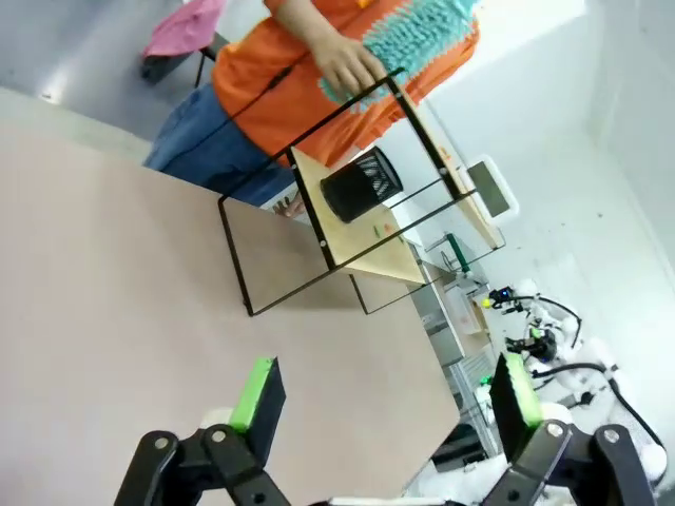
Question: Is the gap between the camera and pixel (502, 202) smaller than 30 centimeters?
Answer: No.

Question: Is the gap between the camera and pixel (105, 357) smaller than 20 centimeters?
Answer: No.

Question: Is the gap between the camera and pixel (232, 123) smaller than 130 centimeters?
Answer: Yes.

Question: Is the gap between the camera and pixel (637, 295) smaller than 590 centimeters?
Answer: Yes.

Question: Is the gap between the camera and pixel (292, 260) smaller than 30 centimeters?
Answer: No.

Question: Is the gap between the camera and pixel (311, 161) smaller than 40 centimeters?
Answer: No.

